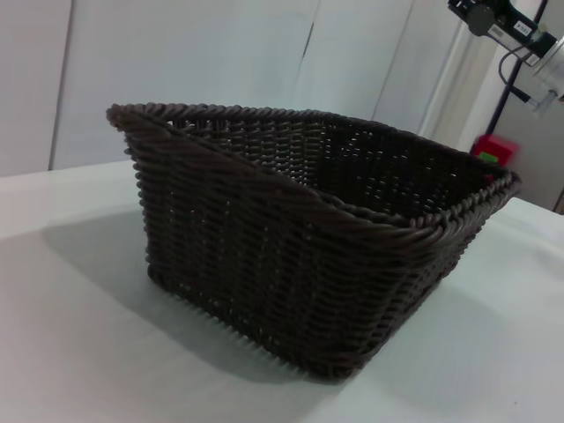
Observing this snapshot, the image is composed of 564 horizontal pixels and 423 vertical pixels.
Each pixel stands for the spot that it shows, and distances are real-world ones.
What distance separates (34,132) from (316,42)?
0.459 m

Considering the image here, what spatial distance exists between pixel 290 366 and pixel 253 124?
0.208 meters

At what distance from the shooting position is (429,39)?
3.979 feet

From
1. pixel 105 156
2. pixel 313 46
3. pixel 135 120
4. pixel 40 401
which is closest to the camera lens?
pixel 40 401

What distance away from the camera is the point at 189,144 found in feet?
0.901

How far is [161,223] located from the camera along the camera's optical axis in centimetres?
32.2

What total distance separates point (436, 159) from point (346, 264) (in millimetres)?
251

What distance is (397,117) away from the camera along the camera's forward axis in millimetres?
1268

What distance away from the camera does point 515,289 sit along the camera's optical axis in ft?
1.743

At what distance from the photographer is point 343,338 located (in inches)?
11.37

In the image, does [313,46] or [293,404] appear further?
[313,46]

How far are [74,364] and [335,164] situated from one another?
1.082 ft

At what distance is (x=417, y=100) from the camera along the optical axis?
132.0 centimetres

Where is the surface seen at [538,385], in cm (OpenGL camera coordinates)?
(18.0, -11.8, -37.3)

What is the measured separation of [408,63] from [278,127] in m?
0.805

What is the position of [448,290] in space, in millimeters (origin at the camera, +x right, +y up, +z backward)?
(154, -69, -482)

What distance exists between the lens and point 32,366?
0.261 m

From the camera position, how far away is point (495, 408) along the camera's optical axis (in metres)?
0.332

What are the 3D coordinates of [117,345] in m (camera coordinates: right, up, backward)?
(-0.085, -0.071, -0.290)

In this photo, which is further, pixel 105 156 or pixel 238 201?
pixel 105 156

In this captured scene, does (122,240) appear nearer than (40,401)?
No

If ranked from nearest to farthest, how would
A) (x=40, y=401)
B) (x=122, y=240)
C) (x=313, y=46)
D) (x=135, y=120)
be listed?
(x=40, y=401) < (x=135, y=120) < (x=122, y=240) < (x=313, y=46)

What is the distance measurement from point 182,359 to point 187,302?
5.5 cm
